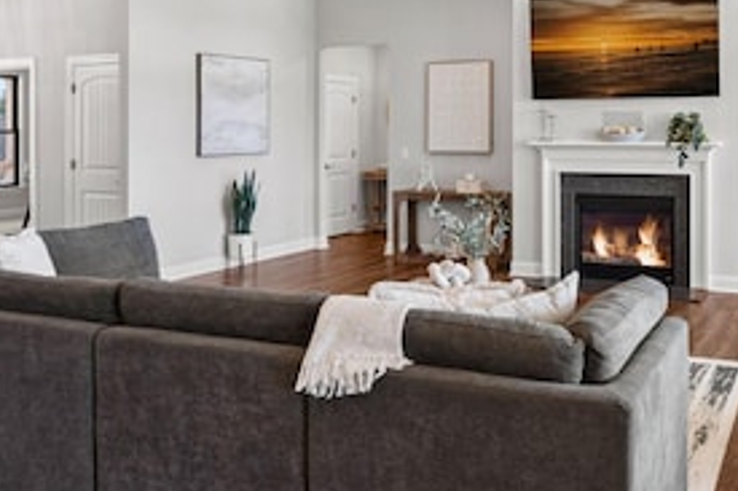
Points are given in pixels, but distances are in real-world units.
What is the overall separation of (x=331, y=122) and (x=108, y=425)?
7471 millimetres

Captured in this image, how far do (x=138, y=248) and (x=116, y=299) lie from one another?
2.08 metres

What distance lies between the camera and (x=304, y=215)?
902 centimetres

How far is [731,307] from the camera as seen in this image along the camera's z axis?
594cm

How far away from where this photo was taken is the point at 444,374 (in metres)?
2.20

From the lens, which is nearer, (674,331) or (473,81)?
(674,331)

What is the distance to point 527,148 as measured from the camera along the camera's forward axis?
7124 millimetres

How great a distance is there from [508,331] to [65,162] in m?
6.51

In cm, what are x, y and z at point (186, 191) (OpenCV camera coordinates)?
(-158, -51, 760)

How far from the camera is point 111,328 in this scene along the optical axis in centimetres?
280

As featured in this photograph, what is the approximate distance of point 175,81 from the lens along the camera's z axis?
733 cm

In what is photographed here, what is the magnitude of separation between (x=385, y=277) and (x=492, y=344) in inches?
207

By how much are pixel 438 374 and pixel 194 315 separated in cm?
86

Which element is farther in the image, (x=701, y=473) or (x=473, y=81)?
(x=473, y=81)

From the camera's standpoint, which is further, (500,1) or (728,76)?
(500,1)

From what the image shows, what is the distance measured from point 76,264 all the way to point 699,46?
4.73 meters

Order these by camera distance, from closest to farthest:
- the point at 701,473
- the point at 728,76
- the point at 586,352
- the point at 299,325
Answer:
1. the point at 586,352
2. the point at 299,325
3. the point at 701,473
4. the point at 728,76

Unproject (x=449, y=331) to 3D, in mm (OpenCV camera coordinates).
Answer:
(222, 220, 2236)

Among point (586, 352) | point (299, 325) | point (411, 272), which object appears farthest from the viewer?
point (411, 272)

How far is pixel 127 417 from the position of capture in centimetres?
274

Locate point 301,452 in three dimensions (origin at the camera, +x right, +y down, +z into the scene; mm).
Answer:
(-170, 554, 2424)

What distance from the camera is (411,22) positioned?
8.29m

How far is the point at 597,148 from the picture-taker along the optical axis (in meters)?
6.66
